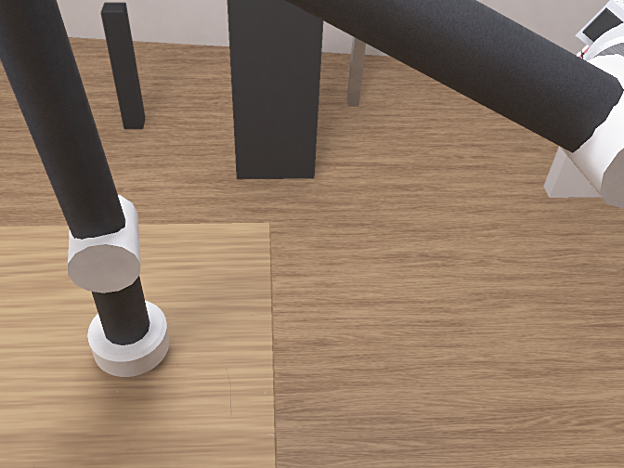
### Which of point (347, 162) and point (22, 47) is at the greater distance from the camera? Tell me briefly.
The farther one is point (347, 162).

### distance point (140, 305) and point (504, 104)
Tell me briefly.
I get 39.8 cm.

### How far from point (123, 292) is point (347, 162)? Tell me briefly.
It's about 177.7 cm.

